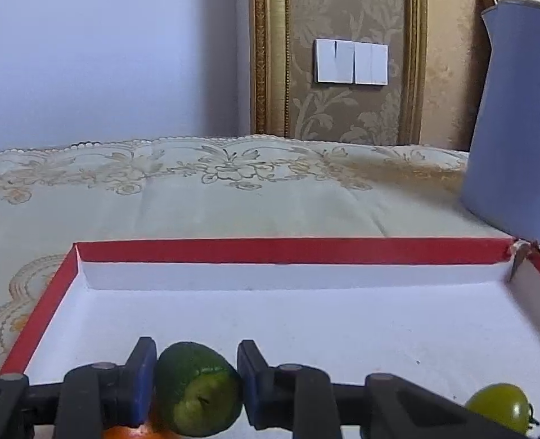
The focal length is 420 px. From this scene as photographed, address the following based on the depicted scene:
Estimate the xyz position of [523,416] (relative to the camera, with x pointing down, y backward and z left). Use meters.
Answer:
(0.081, -0.144, -0.115)

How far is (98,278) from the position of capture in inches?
9.56

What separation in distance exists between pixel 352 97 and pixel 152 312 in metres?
0.728

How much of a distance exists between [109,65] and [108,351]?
2.285 ft

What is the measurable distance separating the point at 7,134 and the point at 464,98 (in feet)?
3.552

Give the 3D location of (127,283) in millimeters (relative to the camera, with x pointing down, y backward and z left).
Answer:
(39, -246, 87)

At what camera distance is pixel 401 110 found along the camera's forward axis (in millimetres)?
895

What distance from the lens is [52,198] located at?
378mm

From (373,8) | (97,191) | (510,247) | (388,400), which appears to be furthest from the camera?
(373,8)

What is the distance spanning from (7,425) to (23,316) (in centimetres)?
18.8

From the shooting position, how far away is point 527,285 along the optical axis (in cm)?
25.8

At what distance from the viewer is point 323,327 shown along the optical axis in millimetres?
230

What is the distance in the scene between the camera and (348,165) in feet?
1.617

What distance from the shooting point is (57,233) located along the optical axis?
317 mm

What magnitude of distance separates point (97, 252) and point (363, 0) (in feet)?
2.523

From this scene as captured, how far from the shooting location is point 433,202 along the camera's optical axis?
41.5 cm

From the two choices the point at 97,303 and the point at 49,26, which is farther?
the point at 49,26

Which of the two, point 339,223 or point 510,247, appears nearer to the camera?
point 510,247

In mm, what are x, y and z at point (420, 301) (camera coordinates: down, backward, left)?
(50, -254, -98)

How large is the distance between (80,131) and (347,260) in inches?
27.52

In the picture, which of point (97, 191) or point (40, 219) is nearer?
point (40, 219)

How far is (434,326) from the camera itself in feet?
0.768

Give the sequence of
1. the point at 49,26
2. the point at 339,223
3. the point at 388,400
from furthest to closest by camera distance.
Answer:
the point at 49,26
the point at 339,223
the point at 388,400
